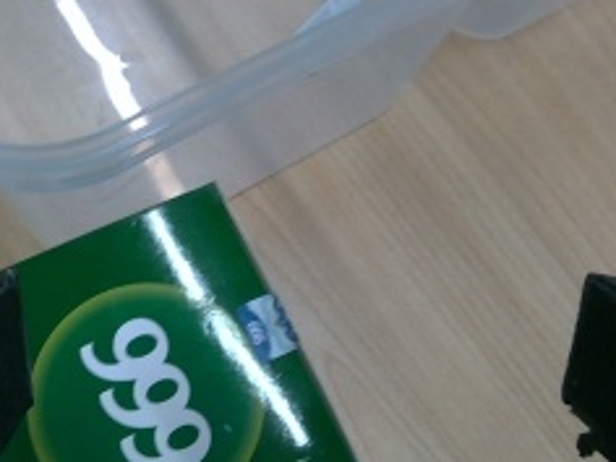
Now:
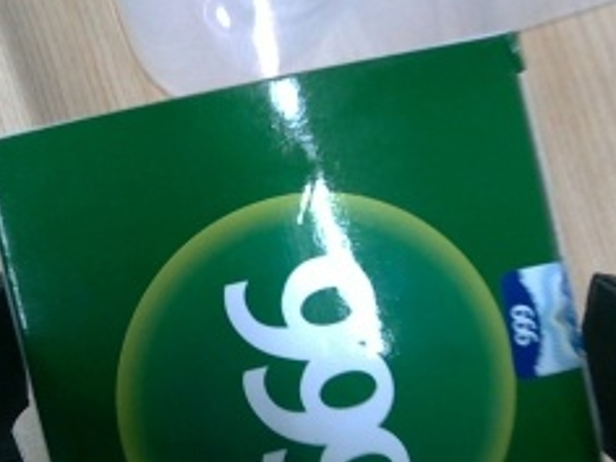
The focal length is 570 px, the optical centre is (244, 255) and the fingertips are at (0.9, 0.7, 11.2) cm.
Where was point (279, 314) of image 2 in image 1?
[113, 356]
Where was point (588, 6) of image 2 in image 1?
[330, 140]
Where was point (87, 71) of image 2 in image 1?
out of view
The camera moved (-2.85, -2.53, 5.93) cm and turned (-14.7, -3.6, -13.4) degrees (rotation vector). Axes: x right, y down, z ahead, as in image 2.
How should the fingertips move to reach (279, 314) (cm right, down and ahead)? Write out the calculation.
Match in image 1: (113, 356)
Lens distortion: small
Without the rotation = (113, 356) rotated by (14.7, 3.6, 13.4) degrees = (148, 181)
Disparity in y = 181 − 314 = -133 px
Pixels from centre = 181 − 255 = -74 px
Depth = (focal length × move down − pixels from centre × move ahead) / disparity = (570 × (-2.53) − (-74) × 5.93) / (-133) = (-1442.1 − (-438.82)) / (-133) = -1003.28 / (-133) = 7.5 cm
Right of the camera = (x − centre x) × depth / focal length = (279 − 244) × 7.5 / 570 = 0.5 cm
Down from the camera = (y − centre y) × depth / focal length = (314 − 255) × 7.5 / 570 = 0.8 cm
Offset = (right, down, depth) − fingertips = (0.5, 0.8, 7.5) − (0.9, 0.7, 11.2) = (-0.4, 0.1, -3.7) cm
Between the fingers? maybe
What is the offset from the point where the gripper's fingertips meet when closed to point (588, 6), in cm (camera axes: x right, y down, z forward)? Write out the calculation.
Match in image 1: (330, 140)
Lens distortion: small
Without the rotation = (330, 140) rotated by (14.7, 3.6, 13.4) degrees = (421, 5)
Disparity in x = 421 − 588 = -167 px
Pixels from centre = 421 − 244 = 177 px
Depth = (focal length × move right − pixels from centre × move ahead) / disparity = (570 × (-2.85) − 177 × 5.93) / (-167) = (-1624.5 − 1049.61) / (-167) = -2674.11 / (-167) = 16.0 cm
Right of the camera ≈ 9.8 cm
Down from the camera ≈ -7.1 cm
Offset = (right, down, depth) − fingertips = (9.8, -7.1, 16.0) − (0.9, 0.7, 11.2) = (8.9, -7.8, 4.8) cm
Between the fingers? no
